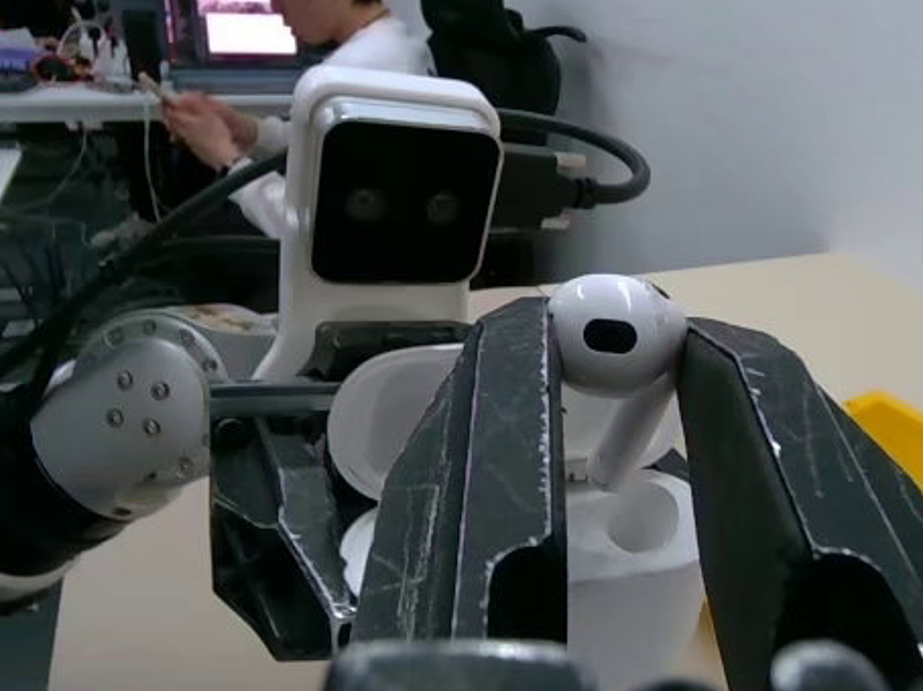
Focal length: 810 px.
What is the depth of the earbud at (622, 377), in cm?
10.1
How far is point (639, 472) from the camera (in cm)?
13.7
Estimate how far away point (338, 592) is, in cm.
11.4
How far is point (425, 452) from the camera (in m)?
0.067
